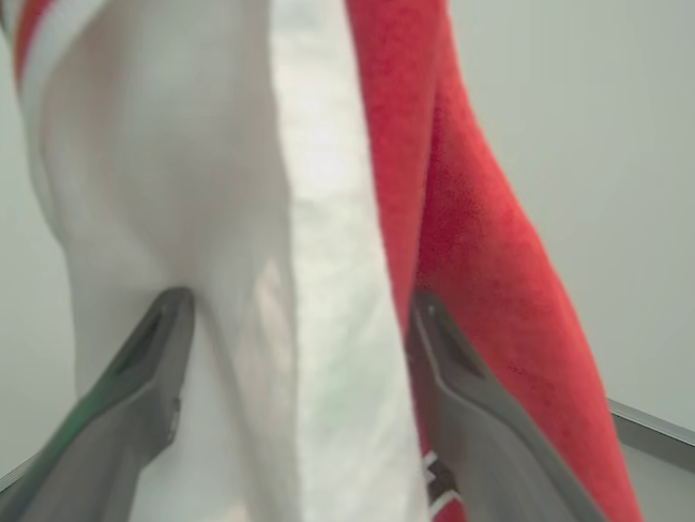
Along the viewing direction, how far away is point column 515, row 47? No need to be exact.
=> 57 cm
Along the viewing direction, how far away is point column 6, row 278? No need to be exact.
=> 52 cm
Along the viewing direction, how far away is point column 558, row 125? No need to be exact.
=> 59 cm
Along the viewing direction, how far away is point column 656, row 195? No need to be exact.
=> 57 cm
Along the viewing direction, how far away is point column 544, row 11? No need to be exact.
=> 55 cm
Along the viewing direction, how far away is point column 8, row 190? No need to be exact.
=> 49 cm
